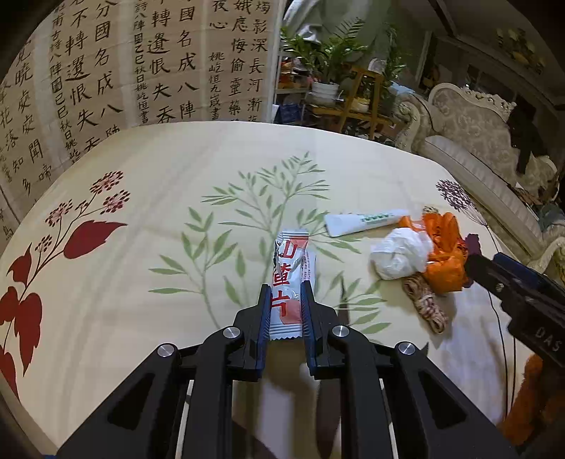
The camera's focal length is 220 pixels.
distance to the green leaf print mid-table at 141,219 minus distance to the scrunched tissue ball at 401,258: 30 millimeters.
distance to the spot at pixel 379,304 minus distance to the snack wrapper at 290,279: 29 millimeters.
distance to the spot at pixel 212,167 minus distance to the white tube at 364,221: 52 millimeters.
